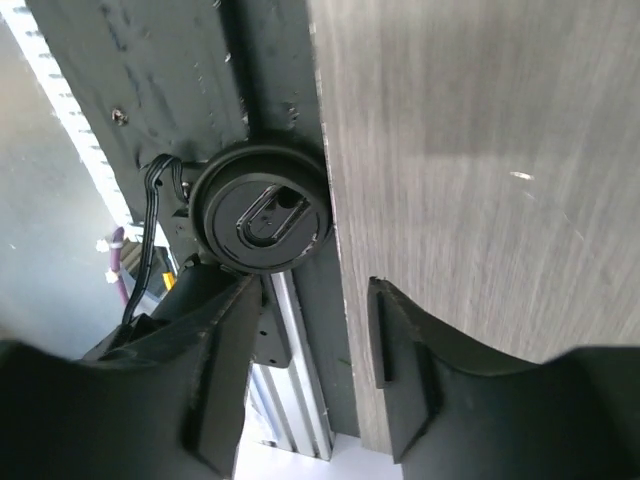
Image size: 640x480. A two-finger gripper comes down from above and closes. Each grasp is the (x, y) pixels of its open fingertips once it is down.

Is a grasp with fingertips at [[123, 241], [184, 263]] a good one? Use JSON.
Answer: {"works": true}

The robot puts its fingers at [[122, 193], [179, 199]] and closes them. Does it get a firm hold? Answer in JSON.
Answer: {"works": false, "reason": "misses"}

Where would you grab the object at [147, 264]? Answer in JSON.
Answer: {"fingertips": [[134, 246], [171, 251]]}

